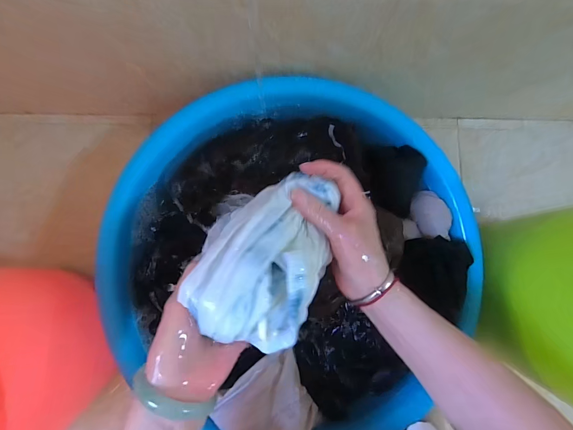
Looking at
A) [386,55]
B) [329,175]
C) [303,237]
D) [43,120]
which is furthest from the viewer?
[43,120]

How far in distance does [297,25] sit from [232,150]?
17.3 centimetres

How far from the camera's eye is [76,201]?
564mm

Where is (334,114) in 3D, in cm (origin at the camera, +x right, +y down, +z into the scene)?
(7.1, -14.8, 43.7)

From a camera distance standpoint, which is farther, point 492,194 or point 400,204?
point 492,194

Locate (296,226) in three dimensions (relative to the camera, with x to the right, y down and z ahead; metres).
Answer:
(0.008, 0.010, 0.264)

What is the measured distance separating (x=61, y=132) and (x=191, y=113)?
334mm

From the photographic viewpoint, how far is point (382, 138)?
0.43m

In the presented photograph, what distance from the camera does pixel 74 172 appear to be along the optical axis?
568 millimetres

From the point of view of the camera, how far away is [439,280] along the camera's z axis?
0.37 metres

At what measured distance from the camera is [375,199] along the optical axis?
416mm

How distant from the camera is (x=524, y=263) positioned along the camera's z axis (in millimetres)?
374

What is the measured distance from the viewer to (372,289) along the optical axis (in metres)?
0.27

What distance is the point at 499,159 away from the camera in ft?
1.91

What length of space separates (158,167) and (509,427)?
1.517ft

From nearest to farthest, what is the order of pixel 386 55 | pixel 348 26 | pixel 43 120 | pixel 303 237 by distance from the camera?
pixel 303 237, pixel 348 26, pixel 386 55, pixel 43 120

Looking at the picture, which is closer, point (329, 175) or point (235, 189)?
point (329, 175)

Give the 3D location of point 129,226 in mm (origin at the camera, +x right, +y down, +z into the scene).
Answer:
(-212, 15, 401)

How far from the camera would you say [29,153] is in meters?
0.56

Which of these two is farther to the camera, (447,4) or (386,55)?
(386,55)

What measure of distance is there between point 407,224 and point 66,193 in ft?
2.00

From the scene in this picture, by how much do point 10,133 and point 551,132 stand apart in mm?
1046

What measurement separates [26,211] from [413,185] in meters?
0.67
